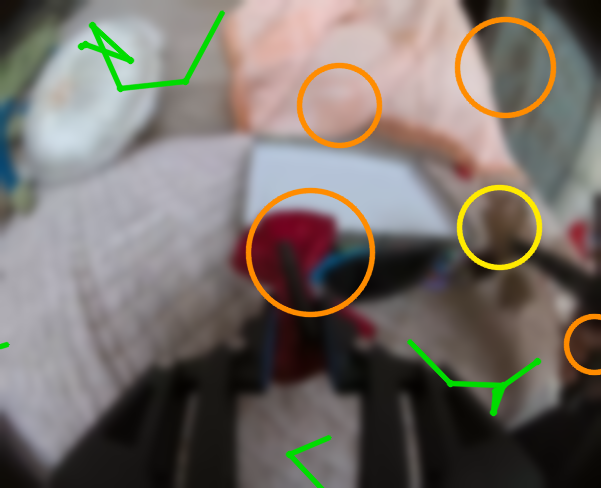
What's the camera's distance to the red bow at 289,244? Approx. 12.4 centimeters
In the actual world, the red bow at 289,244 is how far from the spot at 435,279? Approx. 20.1 centimeters
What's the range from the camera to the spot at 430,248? Approx. 19.1 centimeters
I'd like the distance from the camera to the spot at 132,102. Approx. 26.8 centimeters
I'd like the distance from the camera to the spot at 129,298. Approx. 17.2 centimeters
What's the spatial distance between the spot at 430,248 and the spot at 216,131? Approx. 48.5 centimeters
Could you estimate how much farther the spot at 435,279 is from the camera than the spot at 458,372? Approx. 7.3 centimeters
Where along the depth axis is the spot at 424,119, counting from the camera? Approx. 42.7 centimeters
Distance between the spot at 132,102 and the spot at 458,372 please Approx. 59.3 centimeters
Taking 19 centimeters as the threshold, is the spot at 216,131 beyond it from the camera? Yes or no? Yes
